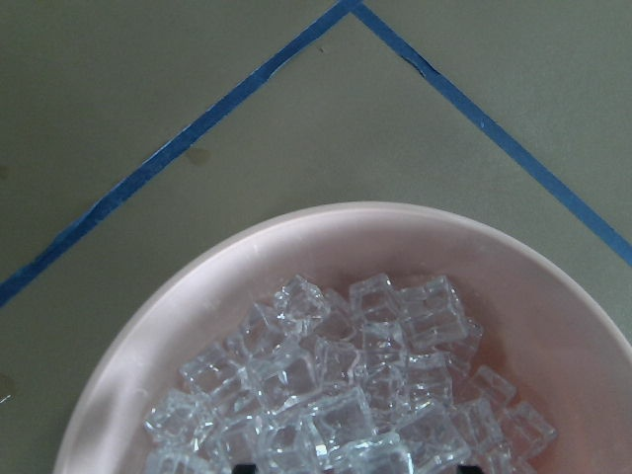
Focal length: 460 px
Side to side, the width of the ice at (x=371, y=296) is about 0.8in.
